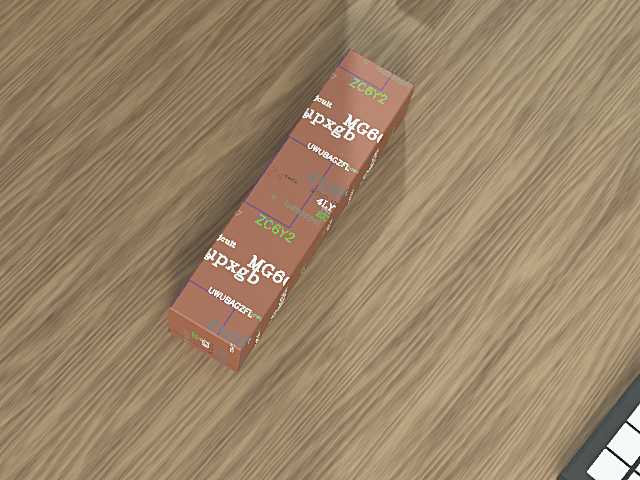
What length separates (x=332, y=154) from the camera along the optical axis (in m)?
0.751

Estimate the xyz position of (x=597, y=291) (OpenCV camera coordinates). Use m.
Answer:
(0.159, 0.029, 0.777)

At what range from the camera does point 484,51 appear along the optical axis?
83.4 cm

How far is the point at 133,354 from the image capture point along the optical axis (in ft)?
2.402

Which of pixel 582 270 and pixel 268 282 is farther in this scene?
pixel 582 270

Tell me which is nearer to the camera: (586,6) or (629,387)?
(629,387)

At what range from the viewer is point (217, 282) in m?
0.713

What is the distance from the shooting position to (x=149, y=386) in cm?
72.6

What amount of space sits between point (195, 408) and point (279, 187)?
127mm

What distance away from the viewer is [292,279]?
0.736 metres

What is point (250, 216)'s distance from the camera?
28.77 inches

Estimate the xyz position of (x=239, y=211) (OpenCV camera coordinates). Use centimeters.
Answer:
(-4.3, -1.5, 73.1)

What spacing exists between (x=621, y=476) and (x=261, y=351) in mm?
203

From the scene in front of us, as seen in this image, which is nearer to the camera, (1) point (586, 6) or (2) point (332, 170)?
(2) point (332, 170)

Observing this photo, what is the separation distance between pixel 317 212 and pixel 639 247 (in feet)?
0.644

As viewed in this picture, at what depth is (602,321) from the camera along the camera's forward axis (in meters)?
0.770

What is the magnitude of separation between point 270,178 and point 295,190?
15 mm

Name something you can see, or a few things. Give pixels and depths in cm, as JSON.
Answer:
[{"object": "box", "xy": [289, 211], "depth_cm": 73.4}]
